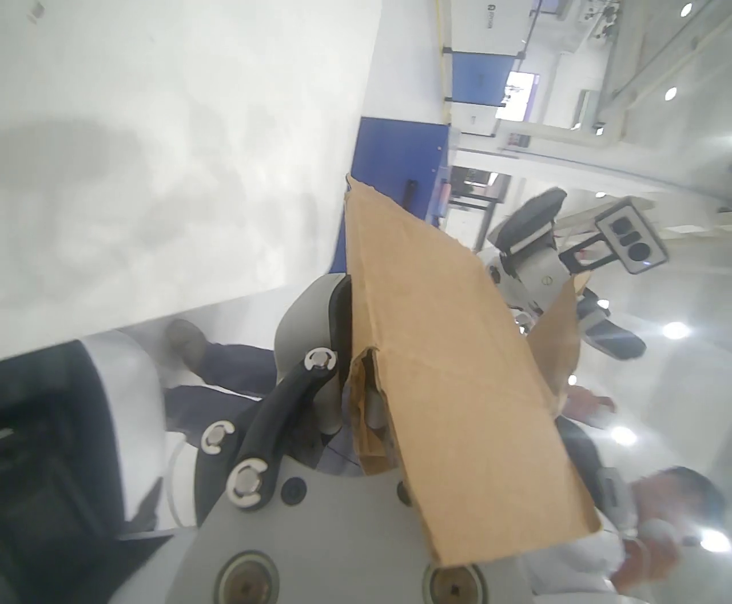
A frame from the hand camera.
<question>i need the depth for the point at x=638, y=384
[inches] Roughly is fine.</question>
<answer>166 in.</answer>
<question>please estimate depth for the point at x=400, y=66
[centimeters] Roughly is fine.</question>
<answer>260 cm.</answer>
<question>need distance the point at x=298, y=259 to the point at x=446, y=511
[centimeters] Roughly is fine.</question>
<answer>48 cm.</answer>
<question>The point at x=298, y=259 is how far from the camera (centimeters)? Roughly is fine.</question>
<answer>50 cm.</answer>
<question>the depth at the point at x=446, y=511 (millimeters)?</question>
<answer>54 mm.</answer>
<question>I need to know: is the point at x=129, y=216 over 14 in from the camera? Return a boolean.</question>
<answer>False</answer>
